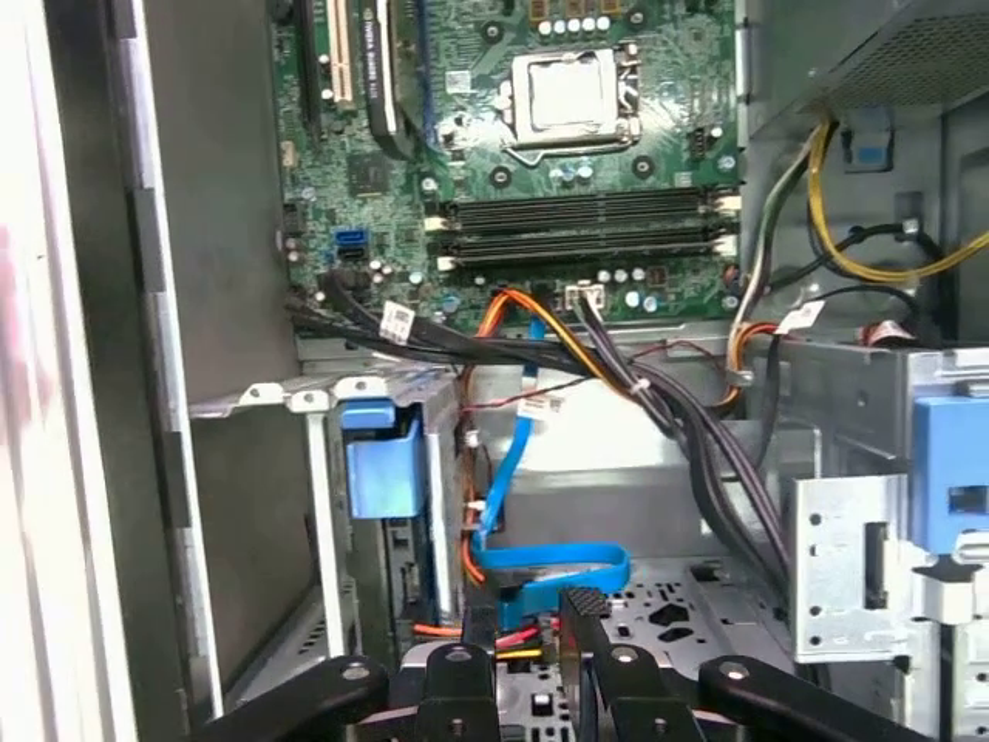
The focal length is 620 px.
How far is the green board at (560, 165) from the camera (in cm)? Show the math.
Physical size ~ 24.5 cm
Edge pixels: (282, 165), (736, 165)
Size in pixels = 736 - 282 = 454 px
Depth = focal length * physical size / size in pixels = 620 * 24.5 / 454 = 33.5 cm
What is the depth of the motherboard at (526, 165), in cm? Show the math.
Physical size ~ 24.6 cm
Edge pixels: (282, 165), (739, 165)
Size in pixels = 739 - 282 = 457 px
Depth = focal length * physical size / size in pixels = 620 * 24.6 / 457 = 33.4 cm
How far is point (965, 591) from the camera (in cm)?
18.7
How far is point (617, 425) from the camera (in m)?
0.361
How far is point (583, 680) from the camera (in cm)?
12.0
